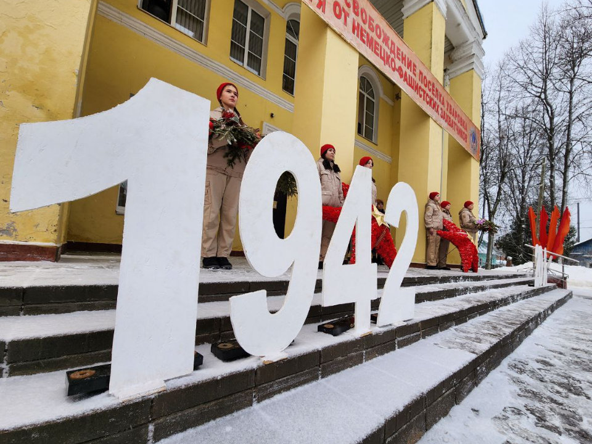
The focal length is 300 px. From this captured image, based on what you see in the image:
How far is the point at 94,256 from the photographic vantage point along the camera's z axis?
3.35 m

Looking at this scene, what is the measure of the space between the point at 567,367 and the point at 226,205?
129 inches

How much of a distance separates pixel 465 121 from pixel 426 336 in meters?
8.04

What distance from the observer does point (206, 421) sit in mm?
1108

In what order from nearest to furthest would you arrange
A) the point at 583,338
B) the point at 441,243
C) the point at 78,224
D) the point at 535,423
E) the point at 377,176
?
the point at 535,423, the point at 583,338, the point at 78,224, the point at 441,243, the point at 377,176

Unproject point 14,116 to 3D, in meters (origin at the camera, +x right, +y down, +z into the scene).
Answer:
(-2.16, -0.81, 2.27)

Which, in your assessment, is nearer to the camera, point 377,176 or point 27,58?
point 27,58

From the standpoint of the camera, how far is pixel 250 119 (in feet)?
20.2

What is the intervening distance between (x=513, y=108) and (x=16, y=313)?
833 inches

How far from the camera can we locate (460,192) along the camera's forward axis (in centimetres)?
905

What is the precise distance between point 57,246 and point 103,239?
237 cm

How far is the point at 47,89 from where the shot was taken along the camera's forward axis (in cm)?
238

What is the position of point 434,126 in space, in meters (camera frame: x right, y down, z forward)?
(3.16, -2.19, 6.77)

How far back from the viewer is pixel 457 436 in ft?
4.62

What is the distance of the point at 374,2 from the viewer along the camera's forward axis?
802cm

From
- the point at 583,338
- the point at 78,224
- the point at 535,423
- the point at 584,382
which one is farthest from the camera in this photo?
the point at 78,224

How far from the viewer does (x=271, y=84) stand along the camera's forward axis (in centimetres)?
659

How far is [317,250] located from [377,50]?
4.65 metres

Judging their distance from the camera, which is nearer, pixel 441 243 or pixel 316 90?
pixel 316 90

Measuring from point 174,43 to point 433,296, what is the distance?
567cm

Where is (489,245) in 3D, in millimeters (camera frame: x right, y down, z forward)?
(8872, 1061, 13609)

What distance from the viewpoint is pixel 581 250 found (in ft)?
140
